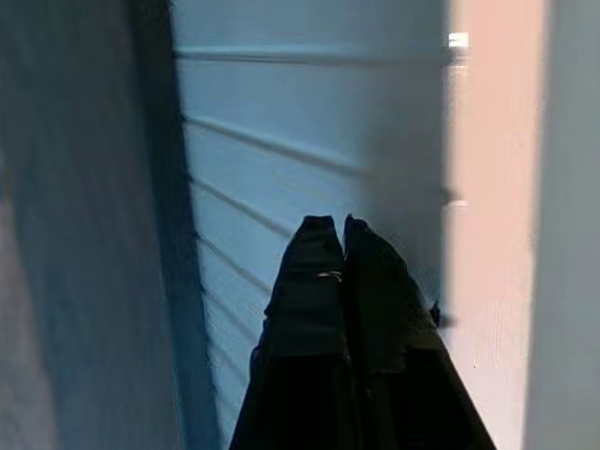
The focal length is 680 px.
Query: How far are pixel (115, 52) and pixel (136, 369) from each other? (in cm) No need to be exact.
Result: Approximately 24 cm.
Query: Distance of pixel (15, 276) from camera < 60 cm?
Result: Yes.
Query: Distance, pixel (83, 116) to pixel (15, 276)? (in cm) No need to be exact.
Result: Approximately 12 cm.
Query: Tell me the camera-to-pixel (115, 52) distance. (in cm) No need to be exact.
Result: Approximately 48 cm.
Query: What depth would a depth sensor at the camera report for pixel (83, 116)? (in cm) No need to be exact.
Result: Approximately 48 cm.
